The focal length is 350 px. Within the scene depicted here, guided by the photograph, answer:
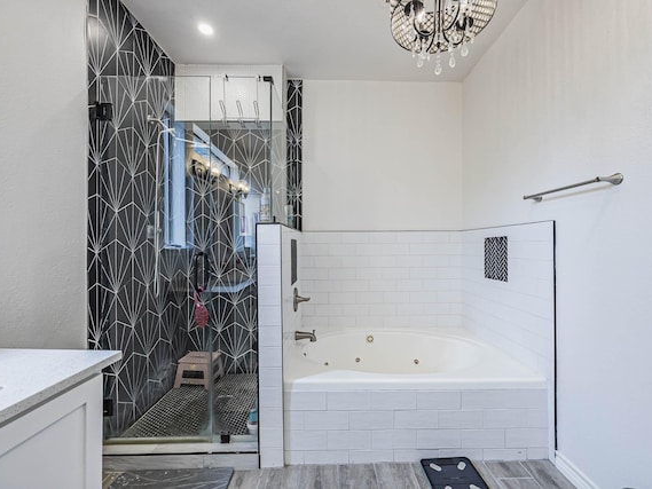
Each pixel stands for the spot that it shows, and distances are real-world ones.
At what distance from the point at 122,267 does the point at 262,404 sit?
1149 mm

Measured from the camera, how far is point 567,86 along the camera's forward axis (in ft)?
5.64

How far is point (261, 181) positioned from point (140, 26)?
138 cm

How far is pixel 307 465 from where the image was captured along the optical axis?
1.90m

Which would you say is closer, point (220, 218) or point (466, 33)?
point (466, 33)

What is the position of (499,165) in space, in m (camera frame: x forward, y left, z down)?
(2.41, -1.23, -0.56)

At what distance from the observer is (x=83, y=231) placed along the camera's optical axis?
6.23 feet

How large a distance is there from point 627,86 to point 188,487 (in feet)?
8.93

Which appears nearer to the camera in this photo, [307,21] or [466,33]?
[466,33]

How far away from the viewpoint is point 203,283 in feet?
6.65

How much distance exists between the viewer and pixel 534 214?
6.59ft

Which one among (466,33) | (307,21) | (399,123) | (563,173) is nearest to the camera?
(466,33)

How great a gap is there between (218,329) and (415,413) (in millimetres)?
1213

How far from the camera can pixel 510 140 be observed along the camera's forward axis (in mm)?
2260

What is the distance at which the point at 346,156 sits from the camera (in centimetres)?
304

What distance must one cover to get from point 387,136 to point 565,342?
2.07 m

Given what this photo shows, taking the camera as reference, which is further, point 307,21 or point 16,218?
point 307,21

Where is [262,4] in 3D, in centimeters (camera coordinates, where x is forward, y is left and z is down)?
(209, 38, -145)

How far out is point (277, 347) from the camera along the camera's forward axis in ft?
6.37

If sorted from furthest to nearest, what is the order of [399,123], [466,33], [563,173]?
[399,123] > [563,173] > [466,33]

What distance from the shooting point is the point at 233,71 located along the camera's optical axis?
281 cm

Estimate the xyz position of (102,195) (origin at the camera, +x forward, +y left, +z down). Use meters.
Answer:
(2.00, 1.26, -0.28)

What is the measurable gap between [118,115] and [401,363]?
2.65 meters
